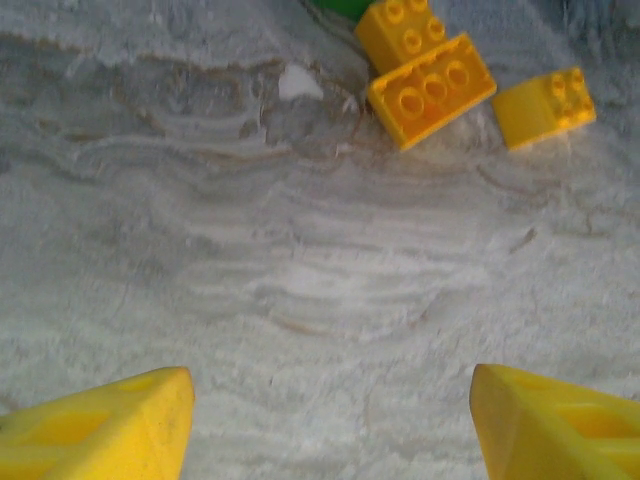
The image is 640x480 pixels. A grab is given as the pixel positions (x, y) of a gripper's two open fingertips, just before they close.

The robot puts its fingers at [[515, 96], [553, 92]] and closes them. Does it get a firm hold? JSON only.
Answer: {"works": false, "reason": "too_narrow"}

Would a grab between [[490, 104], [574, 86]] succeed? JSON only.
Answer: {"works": true}

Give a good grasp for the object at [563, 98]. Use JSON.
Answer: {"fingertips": [[522, 66], [555, 153]]}

